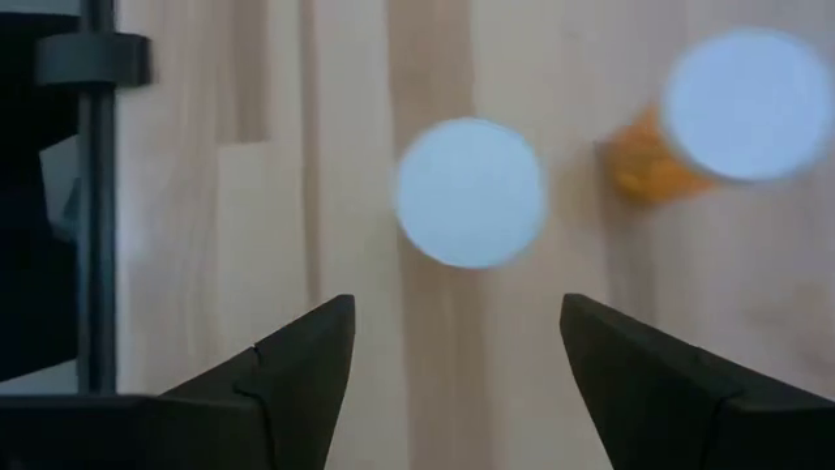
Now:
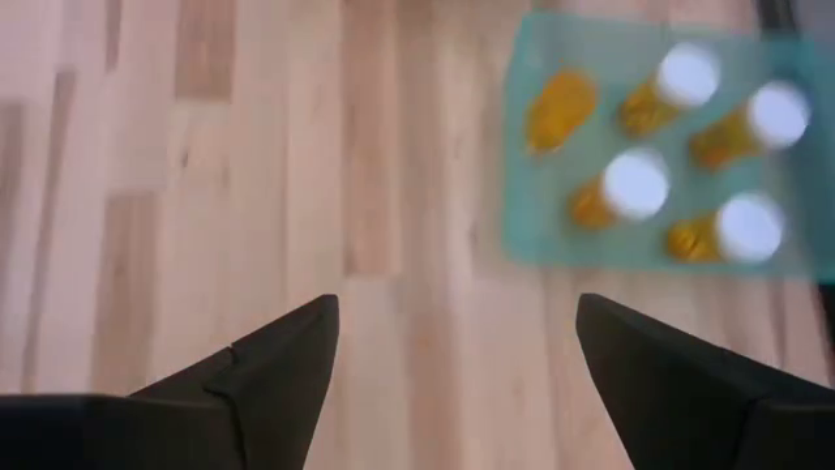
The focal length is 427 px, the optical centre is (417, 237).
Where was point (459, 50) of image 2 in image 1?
out of view
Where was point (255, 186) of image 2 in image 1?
out of view
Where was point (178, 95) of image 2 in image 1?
out of view
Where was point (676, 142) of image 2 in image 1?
out of view
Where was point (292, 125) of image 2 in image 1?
out of view
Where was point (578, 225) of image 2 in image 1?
out of view
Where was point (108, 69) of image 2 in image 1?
out of view
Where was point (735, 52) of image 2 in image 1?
out of view
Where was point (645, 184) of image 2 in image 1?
out of view
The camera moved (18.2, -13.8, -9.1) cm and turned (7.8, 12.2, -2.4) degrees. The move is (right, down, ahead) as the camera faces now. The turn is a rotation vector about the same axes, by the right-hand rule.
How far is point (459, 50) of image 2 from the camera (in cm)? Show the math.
Same point in image 1: out of view, so can't triangulate
Depth by eye ≈ 37.6 cm
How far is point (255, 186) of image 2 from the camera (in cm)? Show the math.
Same point in image 1: out of view, so can't triangulate
Depth by eye ≈ 33.2 cm
